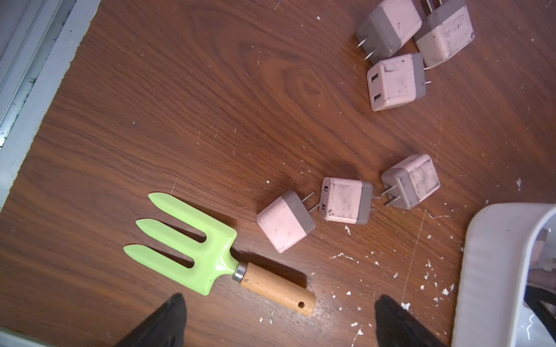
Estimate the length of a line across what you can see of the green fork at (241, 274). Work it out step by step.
Actual size ≈ 19.1 cm
Opposite edges: (138, 219), (312, 312)
Apparent size = √((312 − 138)² + (312 − 219)²) = 197 px
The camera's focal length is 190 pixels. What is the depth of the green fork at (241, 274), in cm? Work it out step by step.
Distance = focal length × actual size ÷ apparent size = 190 × 19.1 ÷ 197 = 18.4 cm
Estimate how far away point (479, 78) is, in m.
0.240
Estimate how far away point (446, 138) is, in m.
0.238
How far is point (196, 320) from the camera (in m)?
0.203
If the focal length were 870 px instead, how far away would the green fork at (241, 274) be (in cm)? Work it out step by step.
Distance = focal length × actual size ÷ apparent size = 870 × 19.1 ÷ 197 = 84.4 cm
